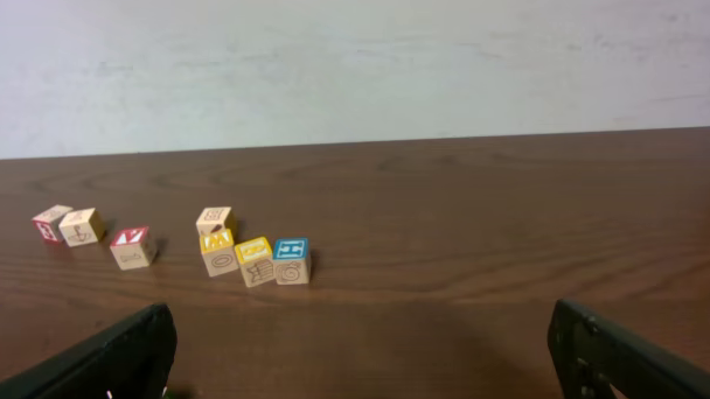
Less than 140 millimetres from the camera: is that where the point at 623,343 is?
Yep.
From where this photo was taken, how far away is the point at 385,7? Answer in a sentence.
The camera sees the point at 385,7 at a depth of 50.2 centimetres.
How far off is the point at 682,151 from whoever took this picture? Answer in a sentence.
The point at 682,151 sits 51.3 centimetres from the camera.
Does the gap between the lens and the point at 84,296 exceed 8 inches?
Yep.
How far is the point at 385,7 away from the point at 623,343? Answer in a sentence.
The real-world distance between the point at 385,7 and the point at 623,343 is approximately 51.7 centimetres.
